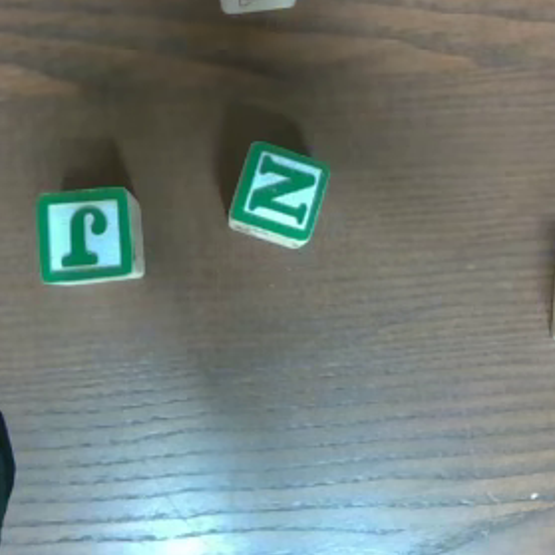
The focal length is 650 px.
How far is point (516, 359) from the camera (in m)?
0.260
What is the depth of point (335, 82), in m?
0.264
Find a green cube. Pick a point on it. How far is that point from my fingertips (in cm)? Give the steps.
Where the fingertips would meet: at (313, 446), depth ~ 9.5 cm
Green cube: at (277, 203), depth ~ 22.4 cm
Forward = object depth - fingertip depth = 22.4 - 9.5 = 12.9 cm
Right of the fingertips ~ -1.4 cm
Down from the fingertips ~ -3.8 cm
Distance = sqrt(forward**2 + right**2 + down**2) = sqrt(12.9**2 + (-1.4)**2 + (-3.8)**2) = 13.5 cm
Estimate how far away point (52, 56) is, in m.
0.250
